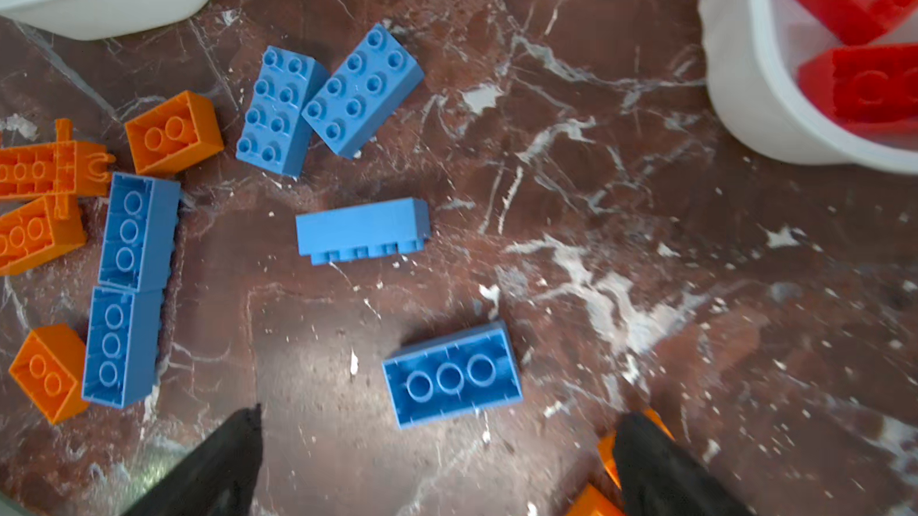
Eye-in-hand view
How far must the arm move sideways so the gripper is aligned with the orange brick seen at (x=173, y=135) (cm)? 15.2 to the left
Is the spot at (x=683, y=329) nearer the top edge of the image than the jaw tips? yes
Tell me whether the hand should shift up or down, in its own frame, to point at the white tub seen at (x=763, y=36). up
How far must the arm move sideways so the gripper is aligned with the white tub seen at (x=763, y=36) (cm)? 11.3 to the right
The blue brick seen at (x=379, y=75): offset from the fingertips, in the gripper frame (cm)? 2.5 to the left / 5.1 up / 15.5 forward
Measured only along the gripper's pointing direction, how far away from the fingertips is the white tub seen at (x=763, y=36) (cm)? 7.8
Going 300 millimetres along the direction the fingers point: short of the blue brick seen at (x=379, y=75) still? no
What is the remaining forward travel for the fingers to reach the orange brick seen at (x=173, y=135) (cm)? 16.9
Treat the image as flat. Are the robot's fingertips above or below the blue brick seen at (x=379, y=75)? below
